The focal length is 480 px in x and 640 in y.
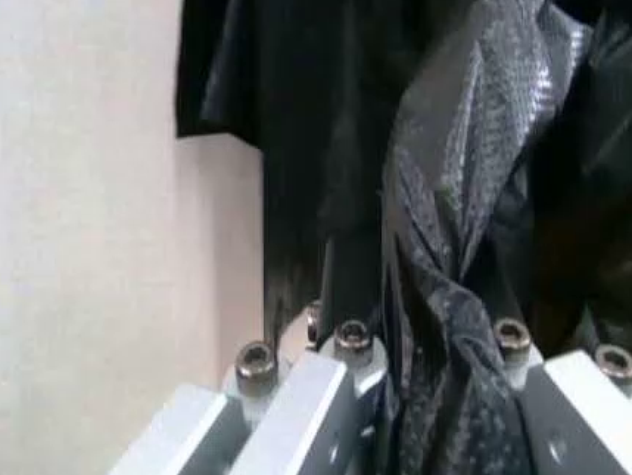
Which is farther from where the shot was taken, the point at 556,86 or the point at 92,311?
the point at 92,311

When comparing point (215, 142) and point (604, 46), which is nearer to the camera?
point (604, 46)

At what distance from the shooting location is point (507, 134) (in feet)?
0.349

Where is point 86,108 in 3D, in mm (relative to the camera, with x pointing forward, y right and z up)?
(298, -137, 58)

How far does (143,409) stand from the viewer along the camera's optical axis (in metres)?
0.374

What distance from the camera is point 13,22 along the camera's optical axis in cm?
27.3

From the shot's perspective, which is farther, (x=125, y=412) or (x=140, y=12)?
(x=125, y=412)

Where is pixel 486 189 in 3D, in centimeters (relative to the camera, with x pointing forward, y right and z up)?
(10.5, 3.9, 0.8)

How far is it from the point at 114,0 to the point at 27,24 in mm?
46

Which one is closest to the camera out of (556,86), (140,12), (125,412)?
(556,86)

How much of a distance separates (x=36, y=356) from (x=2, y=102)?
0.128 m

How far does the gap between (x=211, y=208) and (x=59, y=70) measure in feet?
0.357

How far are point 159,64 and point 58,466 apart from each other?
23.4 centimetres

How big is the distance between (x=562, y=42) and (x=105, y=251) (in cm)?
29.6

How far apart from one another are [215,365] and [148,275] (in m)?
0.078

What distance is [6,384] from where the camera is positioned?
33.7 cm

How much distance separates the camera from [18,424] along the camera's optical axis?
34.8 cm

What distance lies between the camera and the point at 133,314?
34.8 cm

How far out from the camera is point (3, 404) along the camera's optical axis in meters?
0.340

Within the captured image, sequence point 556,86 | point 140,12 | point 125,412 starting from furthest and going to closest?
point 125,412, point 140,12, point 556,86

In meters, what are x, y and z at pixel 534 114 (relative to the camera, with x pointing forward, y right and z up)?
(0.109, 0.052, 0.022)

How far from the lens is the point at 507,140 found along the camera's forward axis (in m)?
0.106

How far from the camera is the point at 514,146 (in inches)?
4.20
